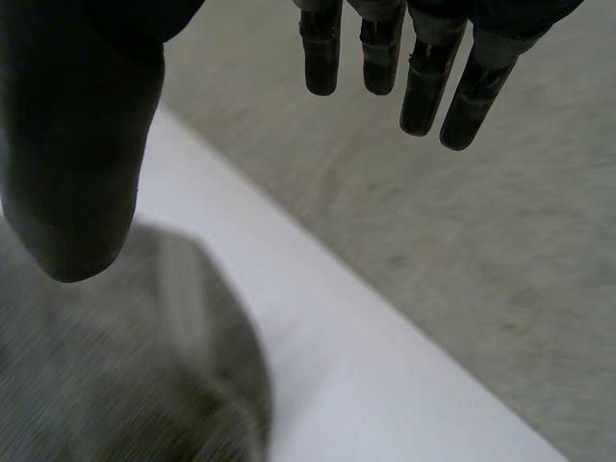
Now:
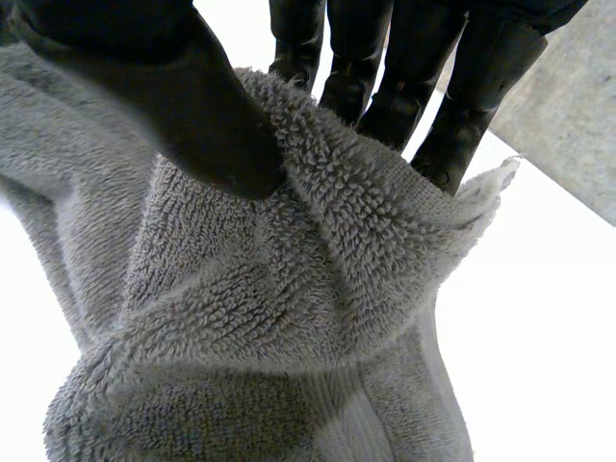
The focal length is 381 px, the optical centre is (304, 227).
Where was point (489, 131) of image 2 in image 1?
[293, 222]
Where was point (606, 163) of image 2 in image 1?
[382, 253]
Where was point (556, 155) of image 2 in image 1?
[347, 245]
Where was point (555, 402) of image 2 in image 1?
out of view
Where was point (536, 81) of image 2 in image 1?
[326, 181]
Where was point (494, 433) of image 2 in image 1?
out of view
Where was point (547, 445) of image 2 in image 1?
out of view
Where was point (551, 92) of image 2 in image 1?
[338, 192]
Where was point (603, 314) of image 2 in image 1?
[383, 394]
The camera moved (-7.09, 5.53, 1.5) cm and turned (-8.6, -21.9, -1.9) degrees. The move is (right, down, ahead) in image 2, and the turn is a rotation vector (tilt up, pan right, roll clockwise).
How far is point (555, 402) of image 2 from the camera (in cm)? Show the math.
In image 1: out of view, so can't triangulate
Estimated depth ≈ 37.8 cm
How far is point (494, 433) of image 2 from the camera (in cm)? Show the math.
In image 1: out of view, so can't triangulate
Estimated depth ≈ 34.6 cm
